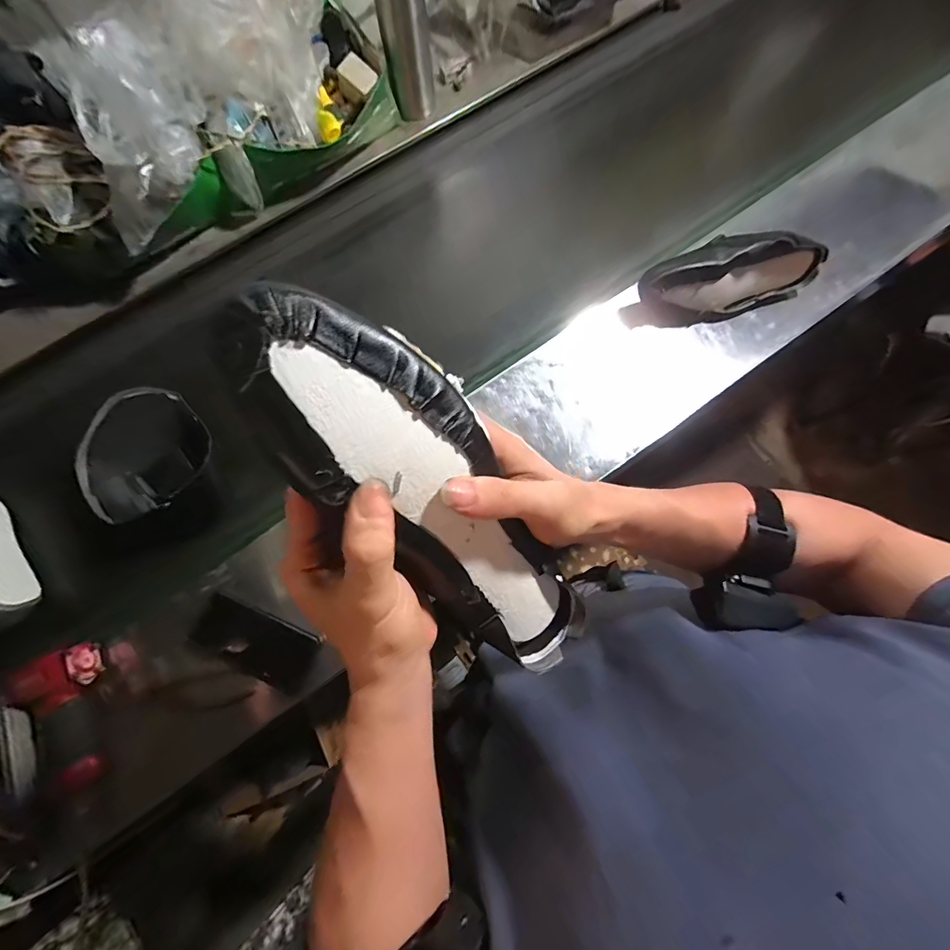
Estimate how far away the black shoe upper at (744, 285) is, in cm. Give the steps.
Edge pixels: (639, 306), (823, 244)
Physical span ≈ 30.6 cm
Span in pixels = √((823 - 639)² + (306 - 244)²) = 194 px
Focal length ≈ 430 px
Distance = focal length × physical span / span in pixels = 430 × 30.6 / 194 = 67.8 cm
